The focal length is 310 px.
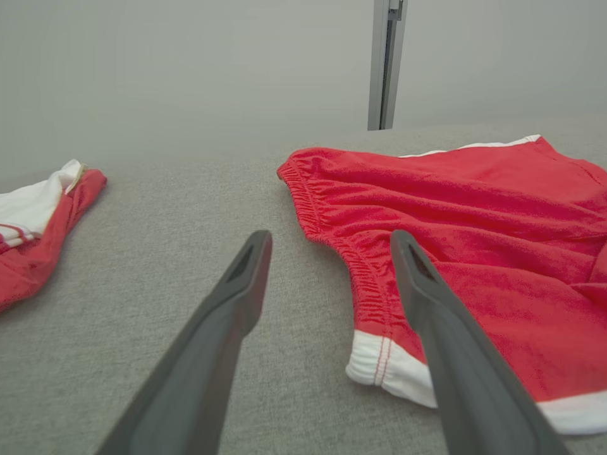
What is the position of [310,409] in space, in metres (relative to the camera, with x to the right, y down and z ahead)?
(0.004, 0.087, 0.148)

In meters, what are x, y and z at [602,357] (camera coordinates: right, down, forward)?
(0.138, 0.061, 0.125)

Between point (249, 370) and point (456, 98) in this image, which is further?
point (456, 98)

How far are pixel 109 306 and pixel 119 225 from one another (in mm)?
89

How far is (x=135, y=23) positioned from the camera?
54.9 cm

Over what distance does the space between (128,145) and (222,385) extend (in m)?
0.735

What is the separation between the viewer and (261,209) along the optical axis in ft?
0.879

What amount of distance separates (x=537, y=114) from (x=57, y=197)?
94.4 centimetres

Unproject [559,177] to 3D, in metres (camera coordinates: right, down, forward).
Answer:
(0.232, -0.045, 0.251)

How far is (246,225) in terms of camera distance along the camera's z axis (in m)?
0.253

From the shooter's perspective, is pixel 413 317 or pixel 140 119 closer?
pixel 413 317

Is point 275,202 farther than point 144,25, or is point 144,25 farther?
point 144,25

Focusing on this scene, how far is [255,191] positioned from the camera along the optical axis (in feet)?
0.964

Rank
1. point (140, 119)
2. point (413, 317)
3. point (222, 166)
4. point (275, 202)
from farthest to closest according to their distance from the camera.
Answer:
point (140, 119) > point (222, 166) > point (275, 202) > point (413, 317)

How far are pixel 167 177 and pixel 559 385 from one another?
357 mm

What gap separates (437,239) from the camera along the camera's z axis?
183mm

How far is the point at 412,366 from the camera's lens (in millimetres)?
130

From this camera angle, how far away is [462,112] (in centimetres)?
69.4

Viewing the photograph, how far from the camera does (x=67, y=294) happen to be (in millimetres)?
217

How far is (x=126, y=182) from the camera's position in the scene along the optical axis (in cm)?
33.9

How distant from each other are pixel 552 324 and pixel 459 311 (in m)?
0.119

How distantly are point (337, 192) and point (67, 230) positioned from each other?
0.725ft

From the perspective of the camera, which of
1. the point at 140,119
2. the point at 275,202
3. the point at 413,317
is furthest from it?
the point at 140,119
